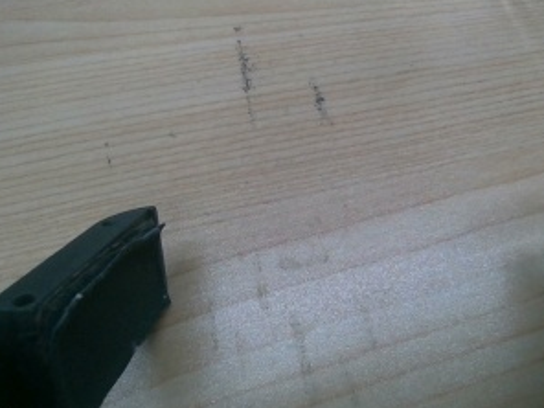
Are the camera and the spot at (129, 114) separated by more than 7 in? No
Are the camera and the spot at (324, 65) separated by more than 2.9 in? Yes
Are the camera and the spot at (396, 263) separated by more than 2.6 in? Yes
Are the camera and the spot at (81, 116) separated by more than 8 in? No
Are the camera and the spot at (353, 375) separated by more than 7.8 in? No
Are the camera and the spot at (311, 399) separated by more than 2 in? Yes
